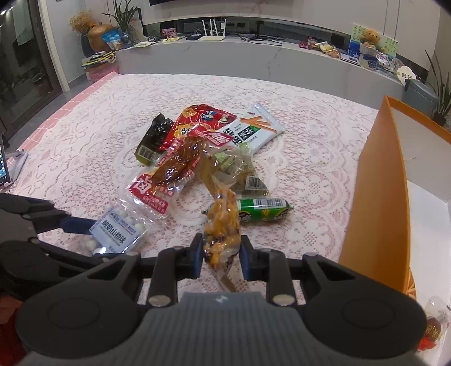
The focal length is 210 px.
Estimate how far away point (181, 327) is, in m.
0.044
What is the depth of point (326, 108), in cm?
37.5
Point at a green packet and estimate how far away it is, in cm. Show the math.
Pixel: (252, 210)
Edge pixels: (264, 198), (266, 221)
Span in pixels = √((266 - 264)² + (221 - 198)²) = 23 px
True span ≈ 2.3 cm
Depth = focal length × true span / span in pixels = 210 × 2.3 / 23 = 21.0 cm
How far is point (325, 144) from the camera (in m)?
0.301
